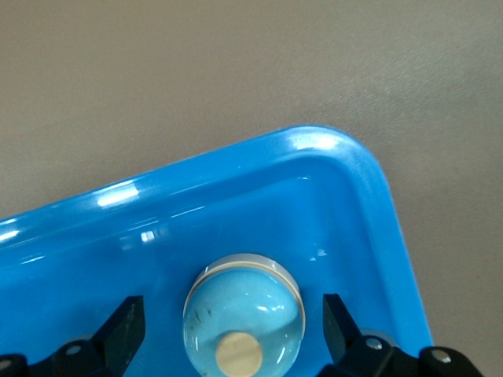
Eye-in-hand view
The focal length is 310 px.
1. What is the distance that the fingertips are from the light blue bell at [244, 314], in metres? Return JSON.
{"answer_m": 0.032}
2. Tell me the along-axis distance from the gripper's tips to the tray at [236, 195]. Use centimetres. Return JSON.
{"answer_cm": 0.6}
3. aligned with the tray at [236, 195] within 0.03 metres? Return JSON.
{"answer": false}
